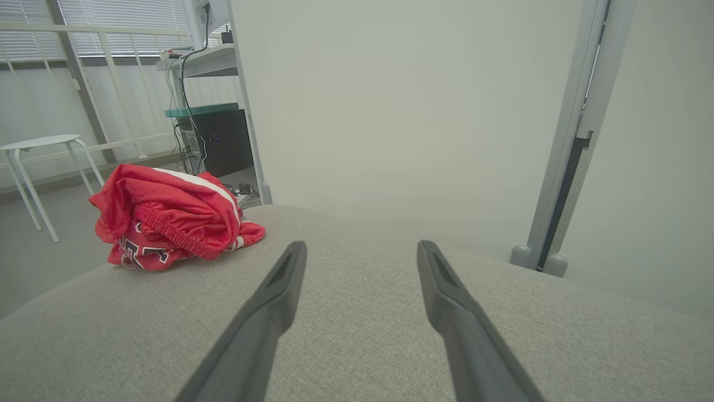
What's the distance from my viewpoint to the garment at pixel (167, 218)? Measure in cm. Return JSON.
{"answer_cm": 34.4}
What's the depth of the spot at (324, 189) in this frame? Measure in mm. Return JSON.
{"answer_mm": 984}
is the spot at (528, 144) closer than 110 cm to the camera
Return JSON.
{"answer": true}
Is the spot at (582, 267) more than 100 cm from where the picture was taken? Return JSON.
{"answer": false}
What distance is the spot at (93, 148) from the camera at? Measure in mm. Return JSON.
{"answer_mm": 2444}
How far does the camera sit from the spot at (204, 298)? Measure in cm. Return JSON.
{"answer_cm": 32.0}
